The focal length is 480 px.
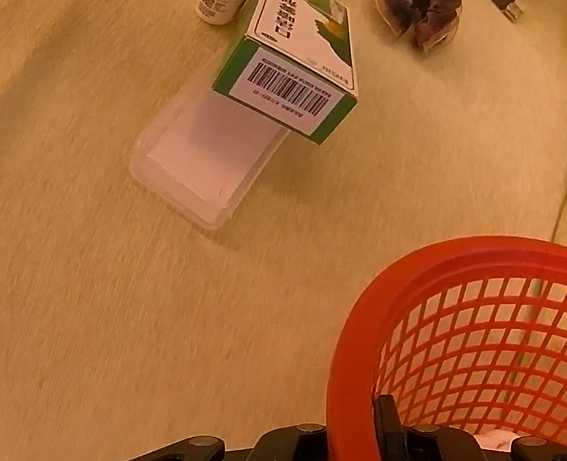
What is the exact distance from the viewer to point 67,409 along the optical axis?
0.613 feet

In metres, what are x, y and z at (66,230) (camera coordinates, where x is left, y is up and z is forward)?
(0.098, 0.002, 0.204)

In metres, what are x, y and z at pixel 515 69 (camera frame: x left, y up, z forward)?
(-0.170, 0.125, 0.325)

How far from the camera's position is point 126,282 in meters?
0.208

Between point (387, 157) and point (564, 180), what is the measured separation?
0.162 metres

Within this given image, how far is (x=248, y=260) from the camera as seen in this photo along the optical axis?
229 millimetres

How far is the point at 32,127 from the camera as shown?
208mm

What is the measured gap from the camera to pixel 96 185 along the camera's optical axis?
8.38 inches

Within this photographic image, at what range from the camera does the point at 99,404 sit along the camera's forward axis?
19.2 centimetres

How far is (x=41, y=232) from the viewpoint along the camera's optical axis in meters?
0.201

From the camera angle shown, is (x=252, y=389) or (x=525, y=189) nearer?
(x=252, y=389)

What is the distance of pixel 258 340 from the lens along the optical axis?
22.2cm

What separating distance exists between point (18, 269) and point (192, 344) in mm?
86

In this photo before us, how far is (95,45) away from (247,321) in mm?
159

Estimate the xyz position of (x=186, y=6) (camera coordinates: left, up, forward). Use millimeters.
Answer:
(55, 121, 242)

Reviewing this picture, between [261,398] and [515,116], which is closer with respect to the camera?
[261,398]

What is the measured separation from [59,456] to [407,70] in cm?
28.1

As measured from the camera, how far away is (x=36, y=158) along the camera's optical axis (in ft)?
0.676

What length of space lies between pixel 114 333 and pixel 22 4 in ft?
0.585

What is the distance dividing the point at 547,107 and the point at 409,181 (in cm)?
16.0
